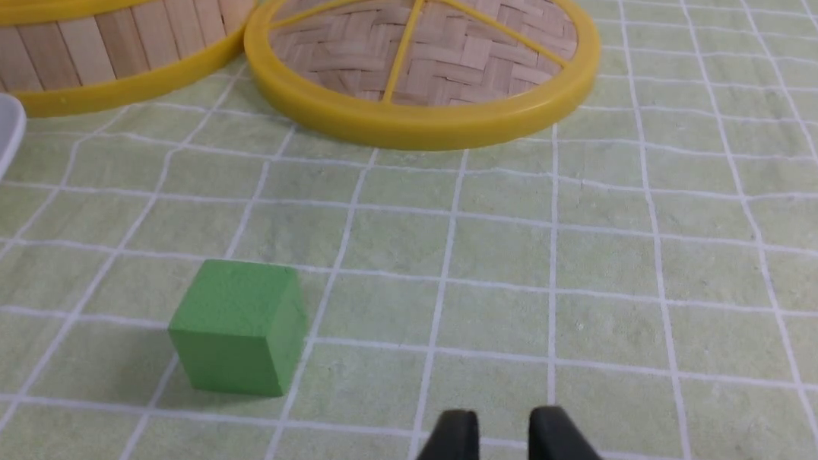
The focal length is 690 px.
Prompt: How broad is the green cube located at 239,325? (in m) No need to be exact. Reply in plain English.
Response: Best guess: 0.05 meters.

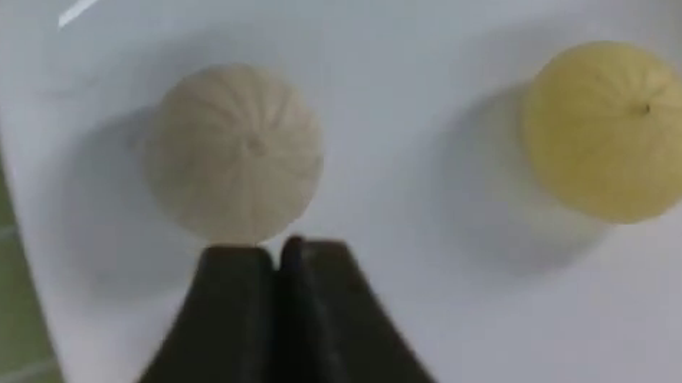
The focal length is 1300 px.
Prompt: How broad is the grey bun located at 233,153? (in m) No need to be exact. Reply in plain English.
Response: Best guess: 0.05 meters.

